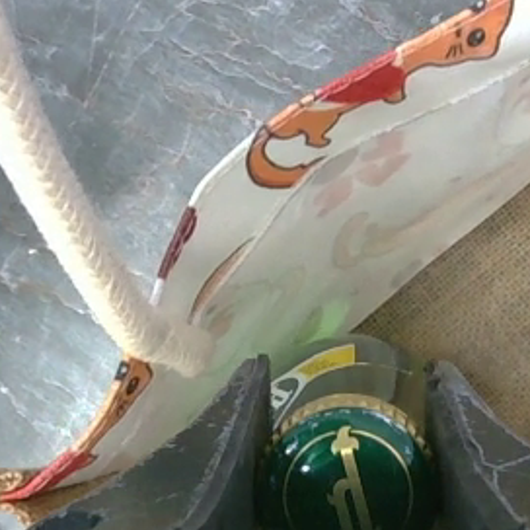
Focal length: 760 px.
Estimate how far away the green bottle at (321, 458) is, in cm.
9.8
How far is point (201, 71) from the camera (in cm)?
31.2
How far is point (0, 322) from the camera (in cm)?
31.6
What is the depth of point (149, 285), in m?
0.31
